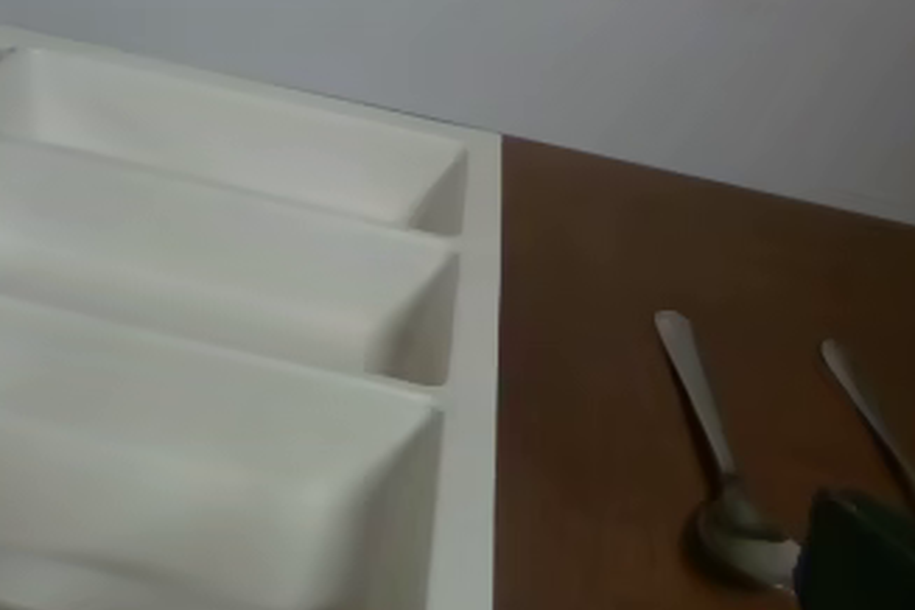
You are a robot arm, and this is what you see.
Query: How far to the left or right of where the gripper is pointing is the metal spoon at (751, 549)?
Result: 0.139 m right.
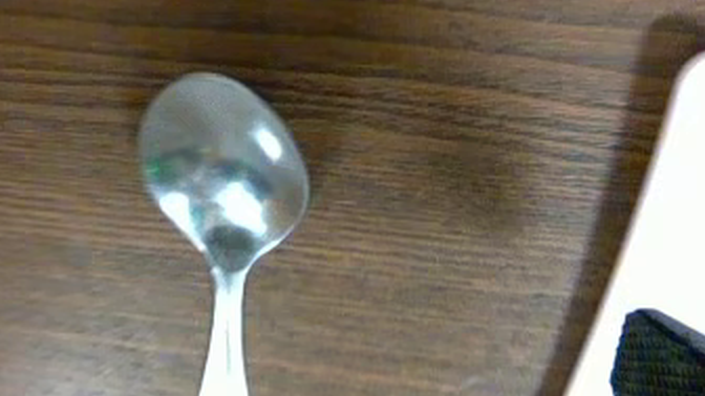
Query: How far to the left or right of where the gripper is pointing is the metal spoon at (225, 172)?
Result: 0.010 m left.
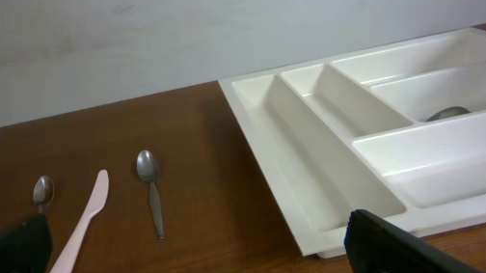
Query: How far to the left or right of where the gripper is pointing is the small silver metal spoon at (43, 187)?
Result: 0.201 m left.
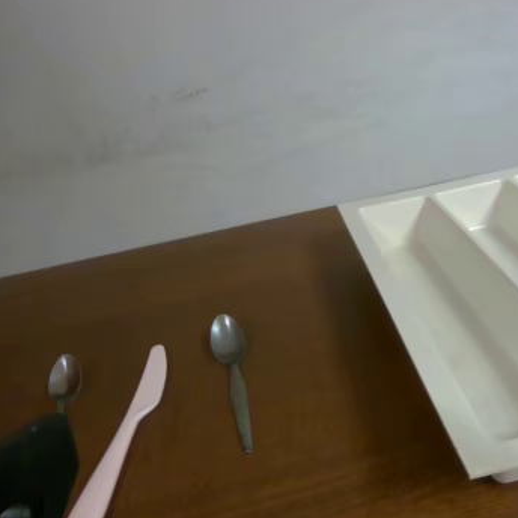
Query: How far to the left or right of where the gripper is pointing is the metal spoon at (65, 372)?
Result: 0.201 m left.
